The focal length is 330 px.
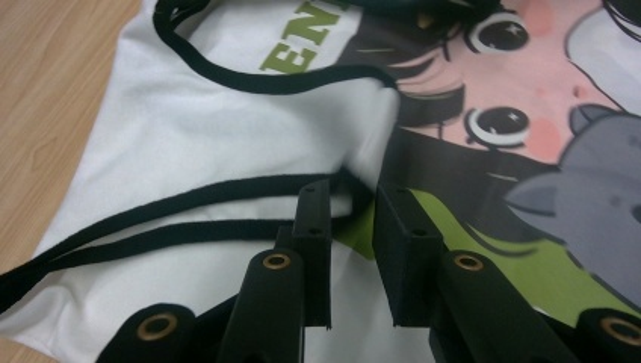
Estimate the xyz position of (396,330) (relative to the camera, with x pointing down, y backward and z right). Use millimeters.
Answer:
(49, -109, 25)

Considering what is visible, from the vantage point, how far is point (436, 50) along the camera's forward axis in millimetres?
146

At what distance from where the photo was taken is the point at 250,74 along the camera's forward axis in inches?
6.41

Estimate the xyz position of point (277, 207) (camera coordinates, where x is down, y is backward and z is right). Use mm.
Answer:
(9, -120, -16)

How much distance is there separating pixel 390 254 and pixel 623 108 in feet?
0.364

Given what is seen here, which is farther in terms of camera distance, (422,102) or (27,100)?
(27,100)

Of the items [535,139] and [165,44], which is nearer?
[535,139]

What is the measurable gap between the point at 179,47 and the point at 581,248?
0.198 m

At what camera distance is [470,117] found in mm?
131

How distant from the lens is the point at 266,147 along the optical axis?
0.134 meters

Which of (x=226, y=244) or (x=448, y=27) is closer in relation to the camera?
(x=226, y=244)

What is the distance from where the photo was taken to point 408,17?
15.7 cm

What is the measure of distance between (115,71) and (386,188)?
161 mm

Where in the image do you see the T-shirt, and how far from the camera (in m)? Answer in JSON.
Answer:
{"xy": [188, 136], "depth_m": 0.150}

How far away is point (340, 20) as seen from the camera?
0.165 metres

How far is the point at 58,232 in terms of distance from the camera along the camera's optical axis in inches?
5.46

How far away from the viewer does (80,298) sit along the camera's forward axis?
123 mm
